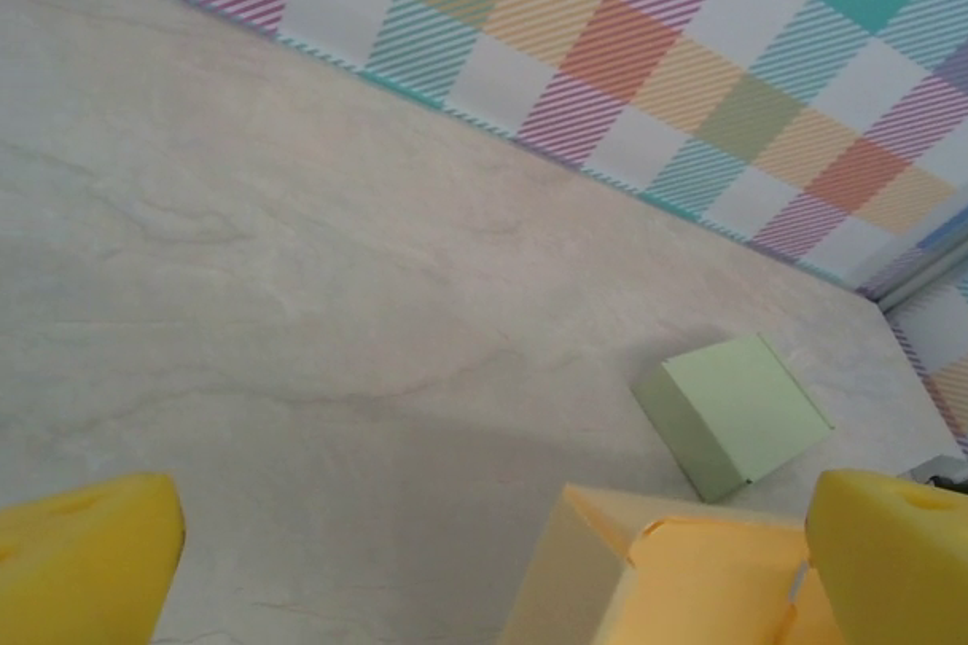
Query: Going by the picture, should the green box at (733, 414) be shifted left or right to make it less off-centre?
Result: Left
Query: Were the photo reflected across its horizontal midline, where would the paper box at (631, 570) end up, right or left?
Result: Right
